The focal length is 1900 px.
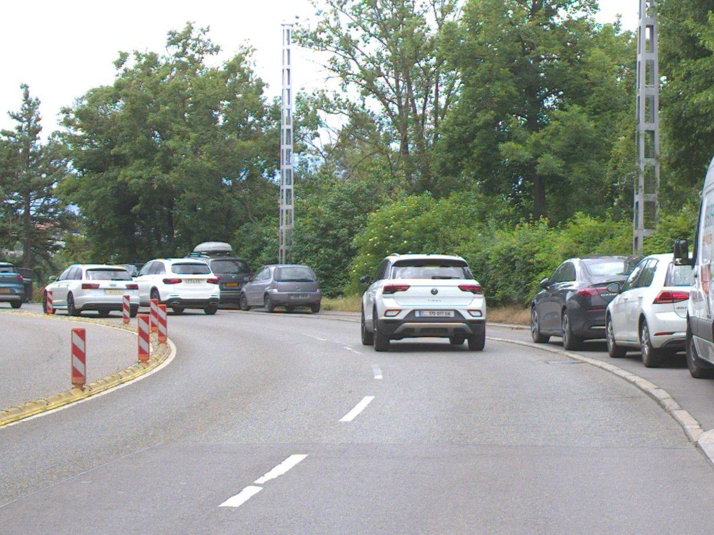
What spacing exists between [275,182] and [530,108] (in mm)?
18337

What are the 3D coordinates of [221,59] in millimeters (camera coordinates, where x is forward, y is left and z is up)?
(70751, 5015, 7677)

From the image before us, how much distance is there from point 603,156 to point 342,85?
80.1ft

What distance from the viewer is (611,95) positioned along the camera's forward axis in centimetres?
5013

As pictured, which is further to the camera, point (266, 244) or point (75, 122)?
point (75, 122)

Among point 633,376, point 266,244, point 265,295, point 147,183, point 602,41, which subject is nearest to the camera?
point 633,376

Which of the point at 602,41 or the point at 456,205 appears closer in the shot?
the point at 602,41

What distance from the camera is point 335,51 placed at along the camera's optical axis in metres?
71.0

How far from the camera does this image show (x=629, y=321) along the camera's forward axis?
86.9ft

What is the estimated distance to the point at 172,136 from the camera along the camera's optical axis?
6711 centimetres

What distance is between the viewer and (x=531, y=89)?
49.8 metres

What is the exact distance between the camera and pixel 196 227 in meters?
70.2

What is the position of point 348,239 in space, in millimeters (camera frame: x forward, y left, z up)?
(59736, 267, 879)

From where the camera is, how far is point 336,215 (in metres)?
60.1

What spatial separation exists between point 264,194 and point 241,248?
128 inches

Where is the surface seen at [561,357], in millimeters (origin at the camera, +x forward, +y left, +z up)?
(28205, -3047, -1333)

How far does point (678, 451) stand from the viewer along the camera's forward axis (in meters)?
14.9

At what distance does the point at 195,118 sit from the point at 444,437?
52987 mm

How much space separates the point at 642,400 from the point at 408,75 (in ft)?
156

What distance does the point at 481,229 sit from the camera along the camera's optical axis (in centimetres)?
5601

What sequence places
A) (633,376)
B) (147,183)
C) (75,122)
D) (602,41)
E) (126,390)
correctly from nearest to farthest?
(126,390)
(633,376)
(602,41)
(147,183)
(75,122)

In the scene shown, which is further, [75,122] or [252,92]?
[75,122]

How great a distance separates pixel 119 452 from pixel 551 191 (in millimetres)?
37897
